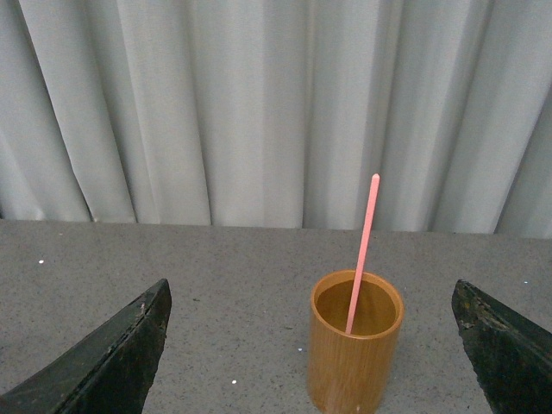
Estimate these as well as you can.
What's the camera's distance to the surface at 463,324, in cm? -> 9.4 centimeters, roughly.
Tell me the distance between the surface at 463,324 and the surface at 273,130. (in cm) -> Roughly 47.0 centimeters in a straight line.
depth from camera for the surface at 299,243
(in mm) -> The surface at 299,243 sits about 589 millimeters away.
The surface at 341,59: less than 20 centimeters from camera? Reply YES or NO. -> NO.
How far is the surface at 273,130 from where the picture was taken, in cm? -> 53.4 centimeters.
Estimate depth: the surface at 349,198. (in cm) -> Roughly 60.4 centimeters from the viewpoint.
